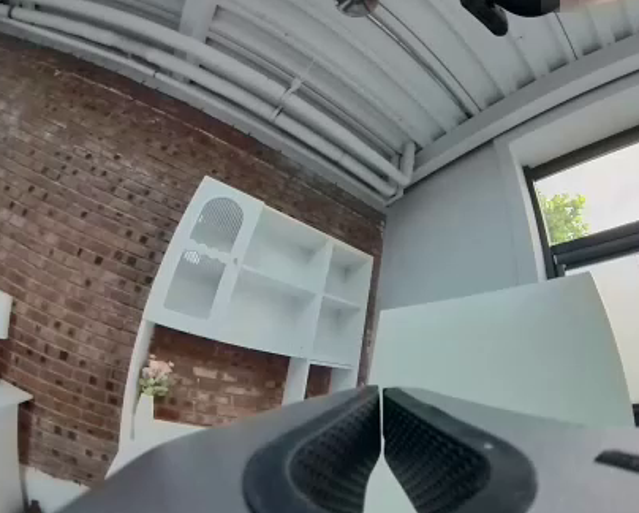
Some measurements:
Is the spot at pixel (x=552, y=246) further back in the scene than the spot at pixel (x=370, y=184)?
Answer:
no
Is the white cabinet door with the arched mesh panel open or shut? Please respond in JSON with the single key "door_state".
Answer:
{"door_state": "shut"}
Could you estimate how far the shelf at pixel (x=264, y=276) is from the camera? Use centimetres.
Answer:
110.9
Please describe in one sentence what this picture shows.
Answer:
The picture shows a tilted, upward view from behind a dark two-fingered gripper of a room with a brick wall, a white shelving unit, a vase of pink flowers, a large pale panel, a window and a white ceiling with exposed pipes.
